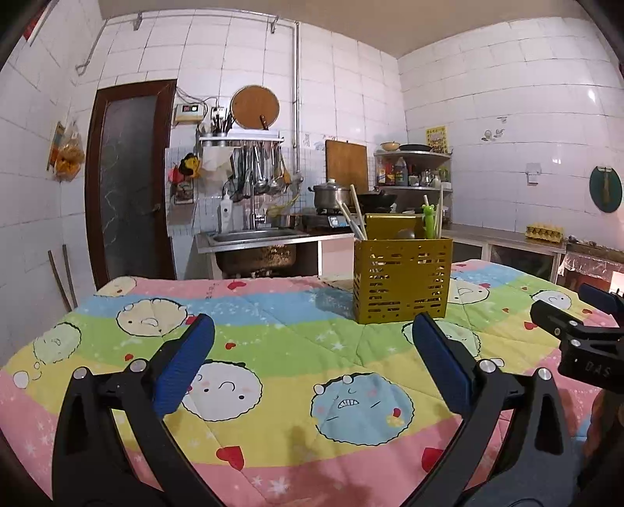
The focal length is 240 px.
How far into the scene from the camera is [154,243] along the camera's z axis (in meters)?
1.374

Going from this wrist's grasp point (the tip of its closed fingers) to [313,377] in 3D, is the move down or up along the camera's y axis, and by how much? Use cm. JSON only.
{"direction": "down", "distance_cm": 10.5}

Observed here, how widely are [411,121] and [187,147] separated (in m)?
2.218

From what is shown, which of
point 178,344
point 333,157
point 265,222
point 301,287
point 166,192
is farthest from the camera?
point 333,157

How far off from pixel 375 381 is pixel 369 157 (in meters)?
2.151

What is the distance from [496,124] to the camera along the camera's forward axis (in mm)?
1391

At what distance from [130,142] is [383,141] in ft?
7.223

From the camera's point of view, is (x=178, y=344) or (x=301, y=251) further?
(x=301, y=251)

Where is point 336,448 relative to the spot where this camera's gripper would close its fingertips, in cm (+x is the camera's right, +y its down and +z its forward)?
(2.0, 12.3, 1.0)

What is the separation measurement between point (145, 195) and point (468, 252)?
2.187 meters

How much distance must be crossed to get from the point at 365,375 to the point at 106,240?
1.758 m

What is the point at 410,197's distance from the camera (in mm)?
2240

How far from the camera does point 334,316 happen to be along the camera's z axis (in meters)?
0.372

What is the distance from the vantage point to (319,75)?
67.28 inches

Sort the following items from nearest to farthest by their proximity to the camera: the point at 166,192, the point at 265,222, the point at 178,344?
the point at 178,344, the point at 166,192, the point at 265,222

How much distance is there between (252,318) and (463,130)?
2.334 meters

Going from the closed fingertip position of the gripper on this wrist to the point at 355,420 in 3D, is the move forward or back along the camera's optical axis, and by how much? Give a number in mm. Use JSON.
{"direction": "forward", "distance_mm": 40}

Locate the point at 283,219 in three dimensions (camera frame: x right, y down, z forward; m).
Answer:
(-0.196, -0.202, 1.672)

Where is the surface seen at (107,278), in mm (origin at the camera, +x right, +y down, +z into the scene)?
(-1422, 209, 1222)

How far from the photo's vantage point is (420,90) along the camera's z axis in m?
1.993

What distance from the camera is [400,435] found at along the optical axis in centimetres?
14.5

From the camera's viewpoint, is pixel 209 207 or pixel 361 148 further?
pixel 361 148

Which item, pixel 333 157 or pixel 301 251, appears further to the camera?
pixel 333 157

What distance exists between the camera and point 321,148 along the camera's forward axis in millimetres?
1838

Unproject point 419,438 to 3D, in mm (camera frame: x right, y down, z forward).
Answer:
(88, 157, 137)

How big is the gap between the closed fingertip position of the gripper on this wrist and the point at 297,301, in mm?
304

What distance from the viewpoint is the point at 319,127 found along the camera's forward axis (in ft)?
5.905
